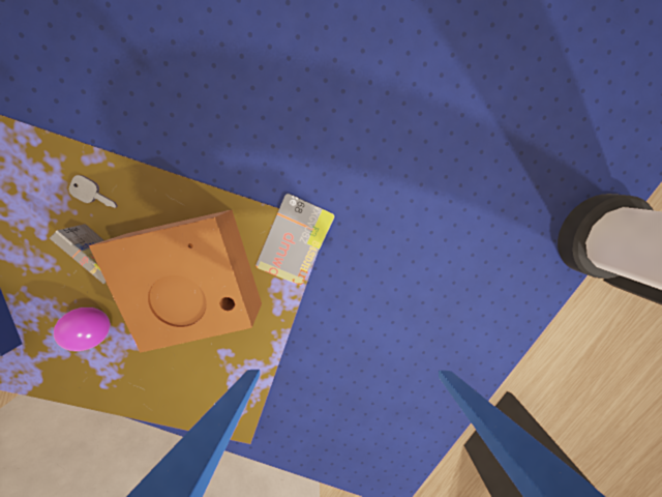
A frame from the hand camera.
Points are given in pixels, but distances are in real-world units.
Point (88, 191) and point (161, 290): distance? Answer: approximately 12.3 cm
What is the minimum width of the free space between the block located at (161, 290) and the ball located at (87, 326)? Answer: approximately 4.5 cm
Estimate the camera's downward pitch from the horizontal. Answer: approximately 74 degrees
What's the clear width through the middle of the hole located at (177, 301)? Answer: approximately 5.1 cm
